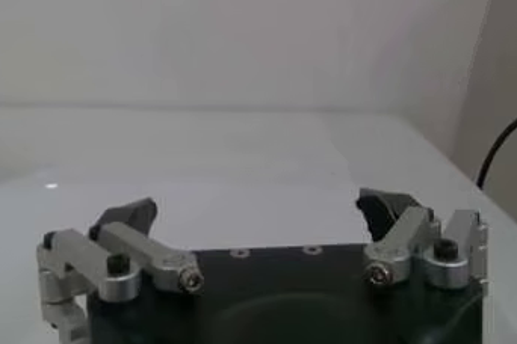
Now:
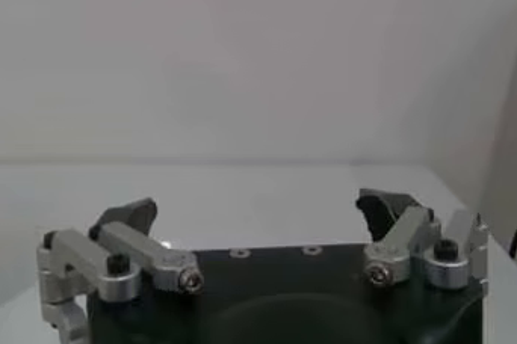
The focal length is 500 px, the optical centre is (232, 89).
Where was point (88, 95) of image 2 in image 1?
[53, 36]
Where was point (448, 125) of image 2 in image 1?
[418, 73]
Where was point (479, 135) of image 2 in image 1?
[450, 83]
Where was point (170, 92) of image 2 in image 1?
[138, 34]
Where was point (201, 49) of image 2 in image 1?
out of view
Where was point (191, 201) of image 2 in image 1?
[156, 139]
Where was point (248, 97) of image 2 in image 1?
[218, 40]
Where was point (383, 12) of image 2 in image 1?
out of view
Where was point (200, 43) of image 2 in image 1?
out of view
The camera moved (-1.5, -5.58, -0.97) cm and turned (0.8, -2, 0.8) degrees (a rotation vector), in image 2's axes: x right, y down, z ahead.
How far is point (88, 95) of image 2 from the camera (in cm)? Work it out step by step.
In image 1: (53, 36)
Lens distortion: small
Corrected for the turn = (53, 36) rotated by (-0.8, 2, -0.8) degrees = (72, 46)
Disparity in y = 46 - 95 = -49 px
Pixels from centre = 46 - 89 = -43 px
Depth = (focal length · move down - pixels from centre · move ahead) / disparity = (500 · (-5.58) - (-43) · (-0.97)) / (-49) = (-2790 - 41.71) / (-49) = -2831.71 / (-49) = 57.8 cm
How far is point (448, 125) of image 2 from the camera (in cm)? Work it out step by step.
In image 1: (418, 73)
Lens distortion: small
Corrected for the turn = (418, 73) rotated by (-0.8, 2, -0.8) degrees = (438, 77)
Disparity in y = 77 - 125 = -48 px
Pixels from centre = 77 - 89 = -12 px
Depth = (focal length · move down - pixels from centre · move ahead) / disparity = (500 · (-5.58) - (-12) · (-0.97)) / (-48) = (-2790 - 11.64) / (-48) = -2801.64 / (-48) = 58.4 cm
